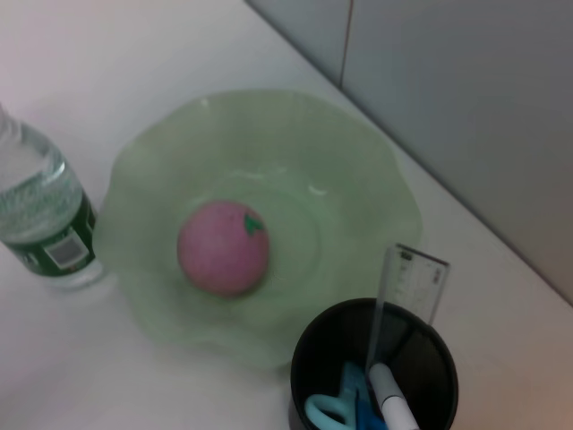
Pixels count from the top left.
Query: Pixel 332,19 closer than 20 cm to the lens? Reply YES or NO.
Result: NO.
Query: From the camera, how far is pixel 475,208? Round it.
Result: Estimated at 44 cm.
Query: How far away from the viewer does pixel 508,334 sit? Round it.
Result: 39 cm or so.
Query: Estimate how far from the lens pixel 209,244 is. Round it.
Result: Somewhere near 35 cm.
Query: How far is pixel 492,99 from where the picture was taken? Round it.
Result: Depth: 36 cm.
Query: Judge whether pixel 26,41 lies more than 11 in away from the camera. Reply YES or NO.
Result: YES.
